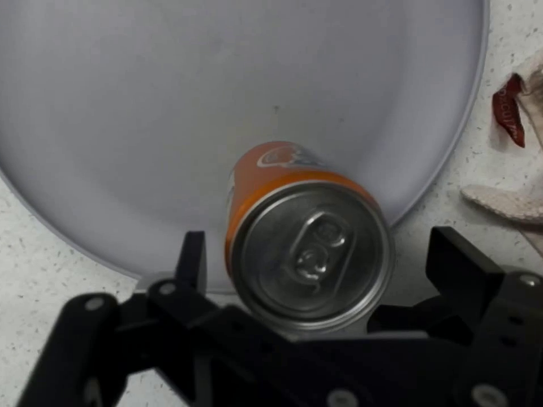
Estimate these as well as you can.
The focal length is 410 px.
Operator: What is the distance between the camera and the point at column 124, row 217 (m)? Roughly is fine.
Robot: 0.23 metres or so.
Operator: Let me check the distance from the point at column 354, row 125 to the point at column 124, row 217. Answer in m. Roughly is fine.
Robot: 0.14 metres
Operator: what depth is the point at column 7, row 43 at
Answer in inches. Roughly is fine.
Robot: 8 inches.
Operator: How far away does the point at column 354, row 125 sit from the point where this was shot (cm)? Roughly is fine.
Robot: 23 centimetres or so.
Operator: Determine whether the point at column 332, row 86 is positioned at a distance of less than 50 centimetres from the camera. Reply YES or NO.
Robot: YES
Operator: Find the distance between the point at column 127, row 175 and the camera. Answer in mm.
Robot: Estimated at 225 millimetres.
